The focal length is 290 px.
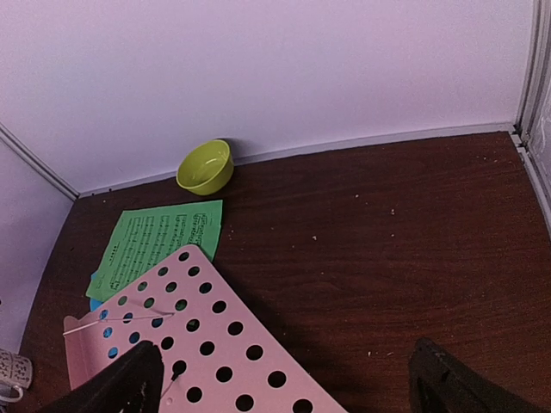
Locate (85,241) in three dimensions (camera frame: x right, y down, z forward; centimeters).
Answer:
(-48.9, 9.2, 62.2)

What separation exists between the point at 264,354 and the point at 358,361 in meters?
0.106

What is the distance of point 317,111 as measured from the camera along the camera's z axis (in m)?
0.455

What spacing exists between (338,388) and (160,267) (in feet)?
1.078

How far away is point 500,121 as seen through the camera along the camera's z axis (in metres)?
0.383

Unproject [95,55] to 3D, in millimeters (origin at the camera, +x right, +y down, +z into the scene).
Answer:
(-329, -266, 402)

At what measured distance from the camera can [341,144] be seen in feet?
1.581

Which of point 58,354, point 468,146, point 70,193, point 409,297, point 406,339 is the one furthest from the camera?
point 70,193

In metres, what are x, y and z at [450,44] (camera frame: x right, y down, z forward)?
(0.235, -0.220, 0.311)

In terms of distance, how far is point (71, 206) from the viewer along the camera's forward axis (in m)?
0.759

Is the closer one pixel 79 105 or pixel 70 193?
pixel 79 105

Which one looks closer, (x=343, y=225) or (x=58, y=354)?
(x=343, y=225)

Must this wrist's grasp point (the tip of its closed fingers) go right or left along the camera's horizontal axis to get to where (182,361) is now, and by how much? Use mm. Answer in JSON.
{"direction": "left", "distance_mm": 122}

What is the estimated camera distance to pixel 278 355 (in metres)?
0.289

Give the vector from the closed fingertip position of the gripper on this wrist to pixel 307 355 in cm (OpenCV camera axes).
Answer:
(3.2, 12.3, 22.0)

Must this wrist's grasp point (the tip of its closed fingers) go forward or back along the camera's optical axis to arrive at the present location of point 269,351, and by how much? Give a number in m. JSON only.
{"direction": "forward", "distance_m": 0.204}

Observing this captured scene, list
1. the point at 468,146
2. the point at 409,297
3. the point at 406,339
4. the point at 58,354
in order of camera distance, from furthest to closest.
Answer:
the point at 58,354 → the point at 468,146 → the point at 409,297 → the point at 406,339

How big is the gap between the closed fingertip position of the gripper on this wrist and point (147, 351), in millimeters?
48

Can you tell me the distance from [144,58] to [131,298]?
0.392 meters

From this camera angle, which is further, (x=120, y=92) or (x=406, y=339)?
(x=120, y=92)

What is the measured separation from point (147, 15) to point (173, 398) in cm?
51.6

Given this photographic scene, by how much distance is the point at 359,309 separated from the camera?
32.2 centimetres

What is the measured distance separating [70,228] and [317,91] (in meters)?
0.754

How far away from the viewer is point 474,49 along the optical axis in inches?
12.03

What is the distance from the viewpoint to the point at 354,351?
29.6 centimetres

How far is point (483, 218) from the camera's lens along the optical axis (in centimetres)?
31.8

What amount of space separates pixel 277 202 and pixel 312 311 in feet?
0.607
